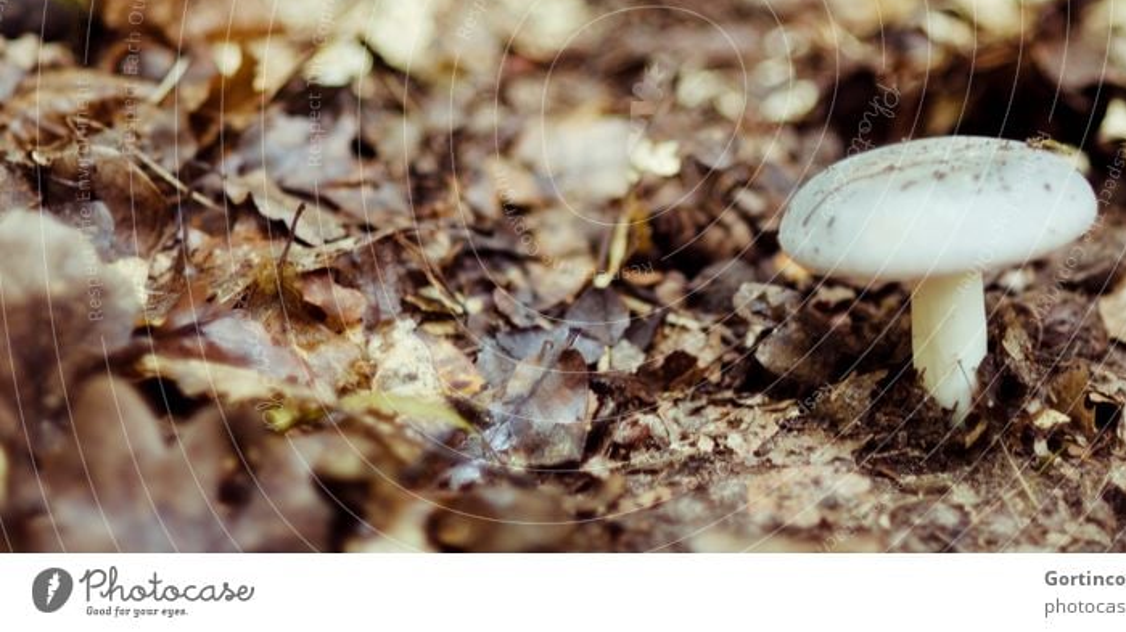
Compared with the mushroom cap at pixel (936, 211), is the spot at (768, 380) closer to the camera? No.
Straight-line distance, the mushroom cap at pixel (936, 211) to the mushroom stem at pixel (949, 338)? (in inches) 2.0 in.
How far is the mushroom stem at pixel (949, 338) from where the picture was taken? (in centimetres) 41.9 cm.
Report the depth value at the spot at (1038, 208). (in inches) 15.2 in.
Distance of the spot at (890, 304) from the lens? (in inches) 18.1 in.
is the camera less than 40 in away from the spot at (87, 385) Yes.
